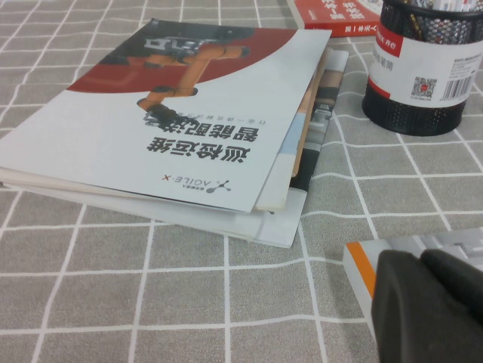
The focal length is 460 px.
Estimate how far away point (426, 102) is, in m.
0.358
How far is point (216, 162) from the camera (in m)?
0.323
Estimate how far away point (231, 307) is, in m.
0.254
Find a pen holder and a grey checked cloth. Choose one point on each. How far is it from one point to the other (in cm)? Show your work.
Pen holder: pixel (428, 51), depth ≈ 33.1 cm
Grey checked cloth: pixel (101, 285), depth ≈ 26.8 cm
Difference in the image plane ≈ 26.6 cm
Depth difference = 33.1 - 26.8 = 6.3 cm
Distance = sqrt(difference in the image plane^2 + depth difference^2) = sqrt(26.6^2 + 6.3^2) = 27.3 cm
